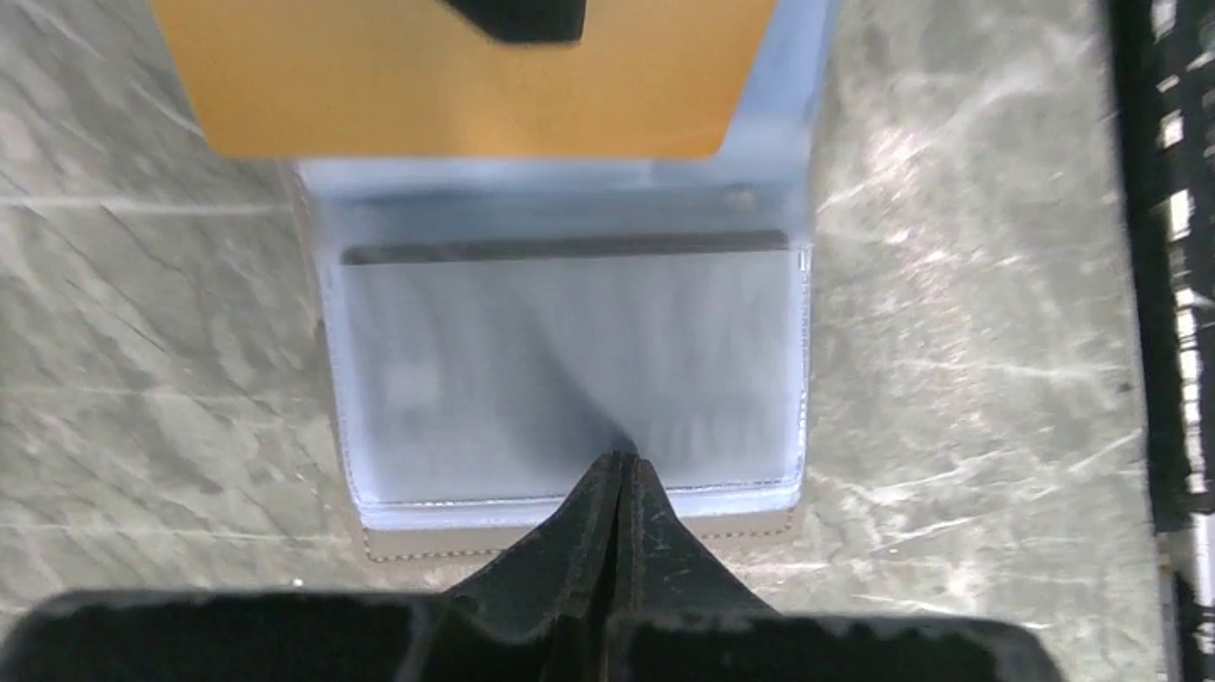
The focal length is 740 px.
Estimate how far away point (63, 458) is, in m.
0.16
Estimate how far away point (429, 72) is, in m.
0.11
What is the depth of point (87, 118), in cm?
13.9
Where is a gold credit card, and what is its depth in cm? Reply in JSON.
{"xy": [336, 63], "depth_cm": 10.5}
